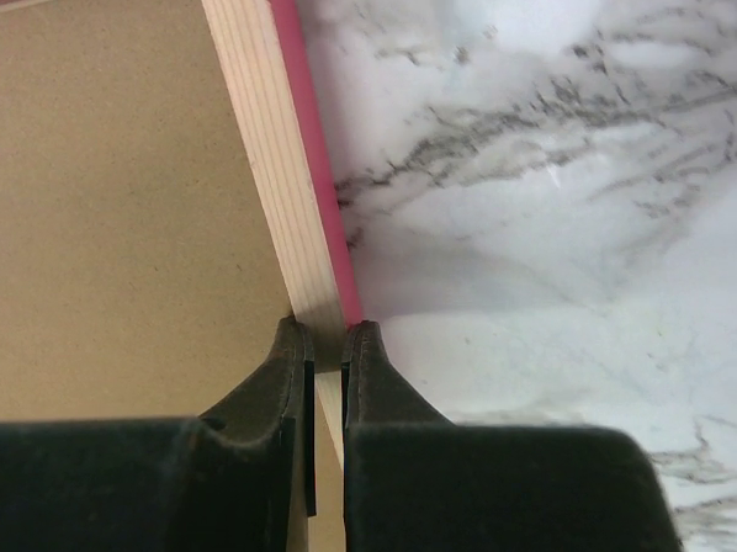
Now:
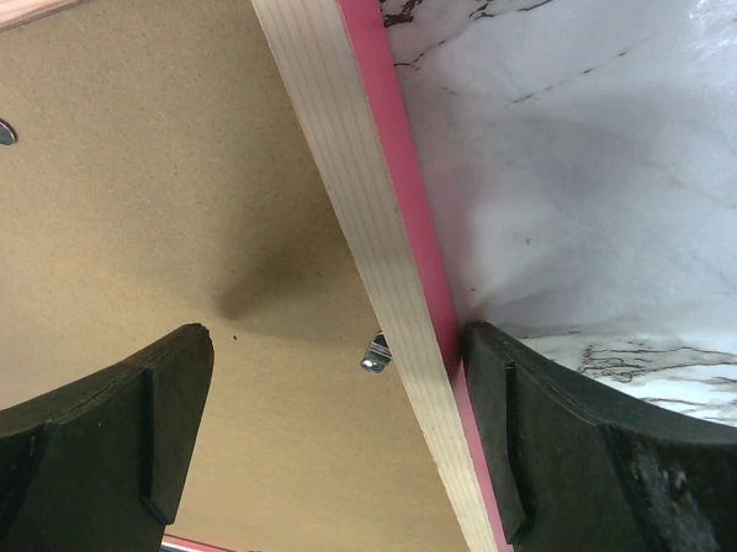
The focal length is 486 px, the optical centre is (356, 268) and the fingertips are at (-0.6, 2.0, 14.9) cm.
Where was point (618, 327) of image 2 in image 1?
[536, 410]
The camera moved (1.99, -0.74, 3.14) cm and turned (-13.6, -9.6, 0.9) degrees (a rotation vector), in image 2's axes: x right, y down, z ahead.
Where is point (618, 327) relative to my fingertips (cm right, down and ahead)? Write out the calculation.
In image 1: (536, 410)
Lens distortion: small
Without the rotation = (536, 410) rotated by (13.6, 9.6, -0.9) degrees = (628, 293)
Shift in y = 293 − 327 = -34 px
Pixels from centre = 293 − 268 = 25 px
Depth = (focal length × move down − pixels from centre × move ahead) / shift = (486 × (-0.74) − 25 × 3.14) / (-34) = (-359.64 − 78.5) / (-34) = -438.14 / (-34) = 12.9 cm
Right of the camera = (x − centre x) × depth / focal length = (618 − 356) × 12.9 / 486 = 7.0 cm
Down from the camera = (y − centre y) × depth / focal length = (327 − 268) × 12.9 / 486 = 1.6 cm
Offset = (right, down, depth) − fingertips = (7.0, 1.6, 12.9) − (-0.6, 2.0, 14.9) = (7.6, -0.4, -2.0) cm
Between the fingers? no
